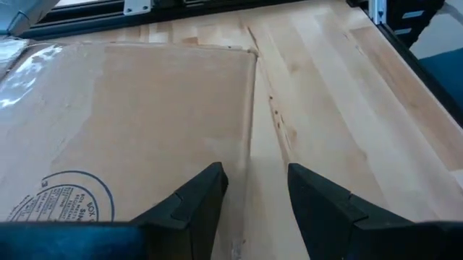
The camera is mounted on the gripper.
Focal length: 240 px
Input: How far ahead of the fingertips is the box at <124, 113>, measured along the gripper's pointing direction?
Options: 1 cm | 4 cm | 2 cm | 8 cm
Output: 4 cm
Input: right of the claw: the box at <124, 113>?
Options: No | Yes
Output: No
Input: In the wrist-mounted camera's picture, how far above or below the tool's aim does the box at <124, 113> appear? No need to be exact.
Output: up by 2 cm
